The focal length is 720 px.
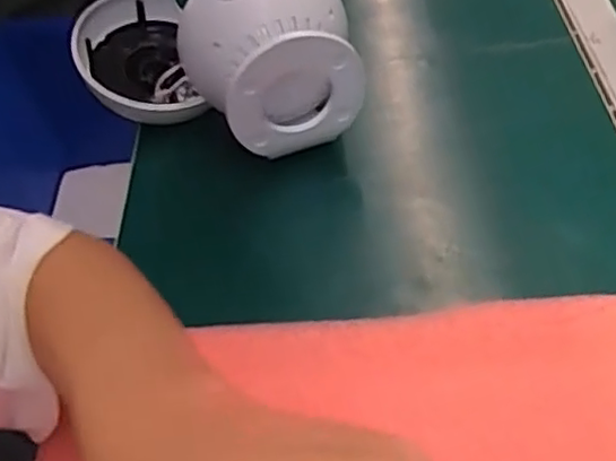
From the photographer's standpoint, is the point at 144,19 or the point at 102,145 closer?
the point at 144,19

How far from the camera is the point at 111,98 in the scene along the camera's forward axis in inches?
20.69

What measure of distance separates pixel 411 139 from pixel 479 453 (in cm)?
25.1

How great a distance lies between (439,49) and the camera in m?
0.597

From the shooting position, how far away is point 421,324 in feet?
1.261

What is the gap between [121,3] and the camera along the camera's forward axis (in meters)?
0.568

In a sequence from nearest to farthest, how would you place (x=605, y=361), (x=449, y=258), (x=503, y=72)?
(x=605, y=361), (x=449, y=258), (x=503, y=72)

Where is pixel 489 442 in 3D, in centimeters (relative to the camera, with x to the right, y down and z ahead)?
(8.9, 10.3, 34.1)

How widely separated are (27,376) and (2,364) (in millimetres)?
11

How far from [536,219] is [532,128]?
0.072 meters

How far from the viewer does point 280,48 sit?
432mm

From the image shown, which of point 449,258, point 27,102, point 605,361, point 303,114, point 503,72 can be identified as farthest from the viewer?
point 27,102

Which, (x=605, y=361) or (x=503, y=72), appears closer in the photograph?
(x=605, y=361)

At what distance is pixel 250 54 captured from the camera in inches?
17.67

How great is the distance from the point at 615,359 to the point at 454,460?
0.334 feet

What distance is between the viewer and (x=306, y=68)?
451mm

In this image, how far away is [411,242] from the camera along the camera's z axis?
456 millimetres

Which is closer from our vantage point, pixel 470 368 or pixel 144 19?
pixel 470 368

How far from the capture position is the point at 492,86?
546 millimetres

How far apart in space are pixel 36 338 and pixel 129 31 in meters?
0.377

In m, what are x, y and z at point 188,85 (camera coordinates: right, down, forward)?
(-0.087, -0.106, 0.540)

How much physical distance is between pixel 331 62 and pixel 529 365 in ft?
0.715

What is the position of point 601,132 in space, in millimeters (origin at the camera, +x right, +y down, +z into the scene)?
(213, -71, 507)
